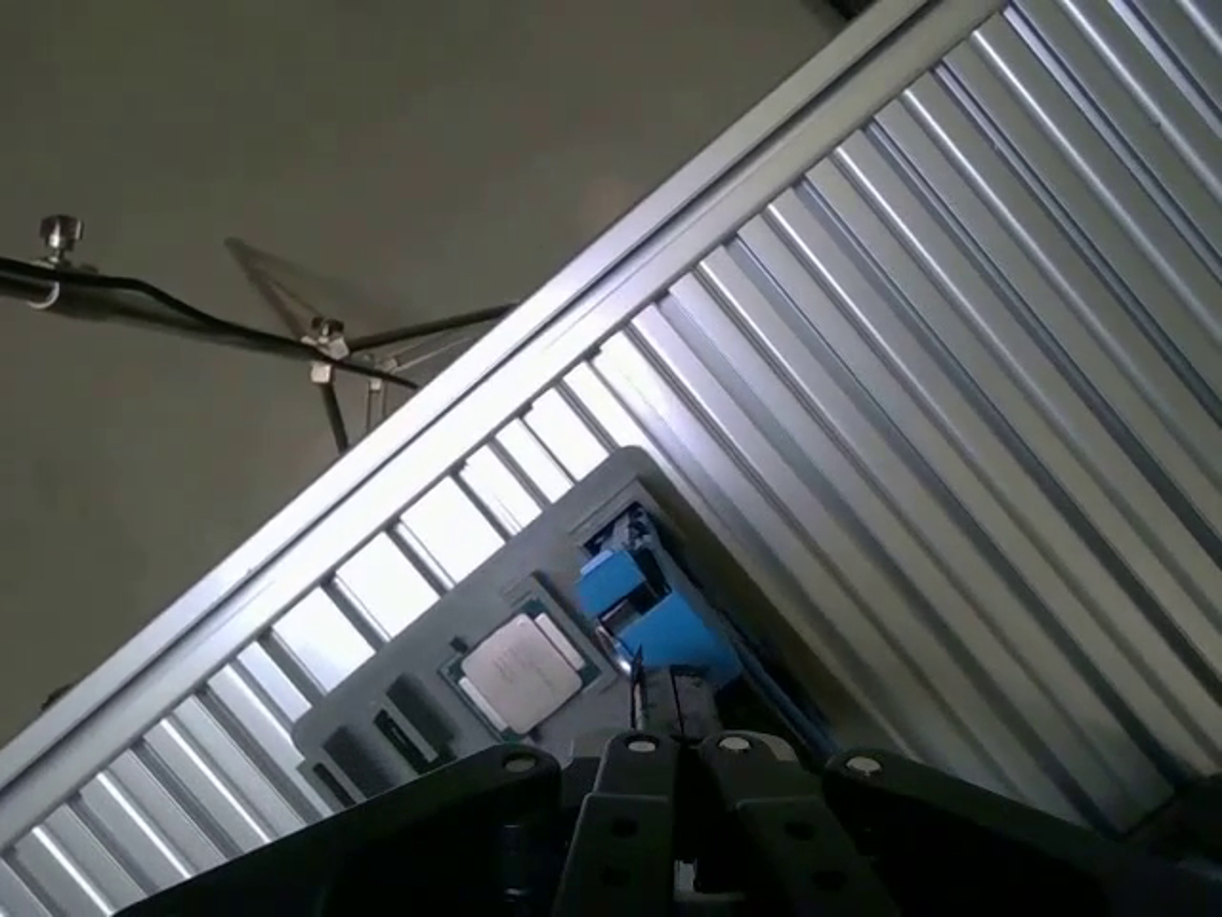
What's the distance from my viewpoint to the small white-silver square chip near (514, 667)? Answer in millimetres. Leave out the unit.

330

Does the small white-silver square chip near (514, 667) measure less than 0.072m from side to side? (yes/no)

Yes

